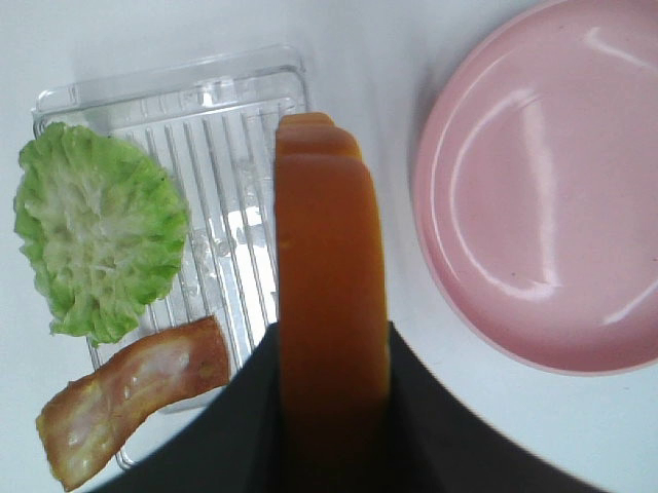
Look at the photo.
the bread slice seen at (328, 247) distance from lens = 8.0 cm
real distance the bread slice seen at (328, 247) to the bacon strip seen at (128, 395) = 24.4 cm
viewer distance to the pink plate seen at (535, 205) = 30.5 cm
